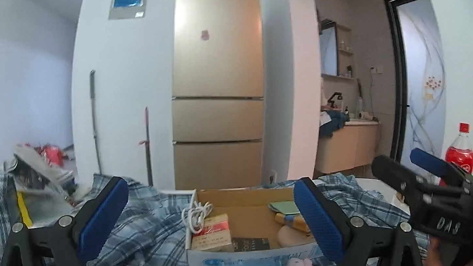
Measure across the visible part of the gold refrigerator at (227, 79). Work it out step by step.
Physical span: about 51.0 cm
Endpoints: (173, 79), (263, 79)
Span in the image = 263 - 173 = 90 px
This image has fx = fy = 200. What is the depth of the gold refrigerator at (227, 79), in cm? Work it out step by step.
Depth = focal length * physical span / span in the image = 200 * 51.0 / 90 = 113.3 cm
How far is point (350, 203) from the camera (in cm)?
32.8
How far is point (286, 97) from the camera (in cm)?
135.1
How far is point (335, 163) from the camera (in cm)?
136.2
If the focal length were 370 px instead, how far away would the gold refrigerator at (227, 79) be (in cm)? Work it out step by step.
Depth = focal length * physical span / span in the image = 370 * 51.0 / 90 = 209.7 cm
